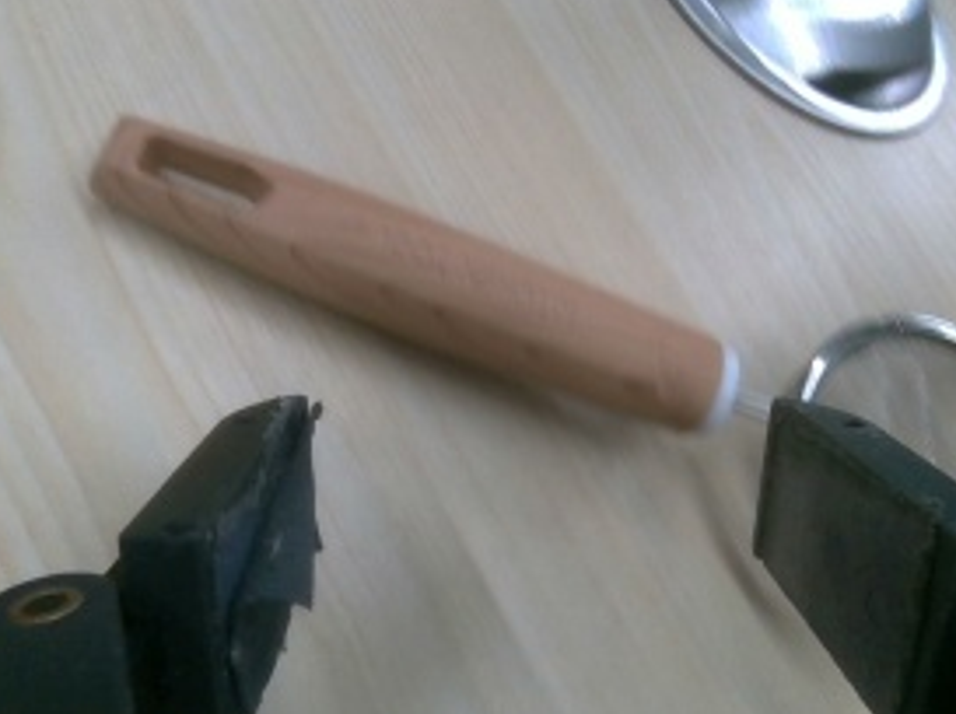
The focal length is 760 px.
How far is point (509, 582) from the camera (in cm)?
14.9
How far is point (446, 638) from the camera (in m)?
0.140
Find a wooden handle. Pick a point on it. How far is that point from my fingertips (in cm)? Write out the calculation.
Where the fingertips would meet: pixel (528, 439), depth ≈ 11.2 cm
Wooden handle: pixel (358, 253), depth ≈ 14.2 cm
Forward = object depth - fingertip depth = 14.2 - 11.2 = 3.0 cm
Right of the fingertips ≈ -2.9 cm
Down from the fingertips ≈ -3.3 cm
Total distance = √(forward² + right² + down²) = √(3.0² + (-2.9)² + (-3.3)²) = 5.3 cm
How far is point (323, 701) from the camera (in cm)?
12.8
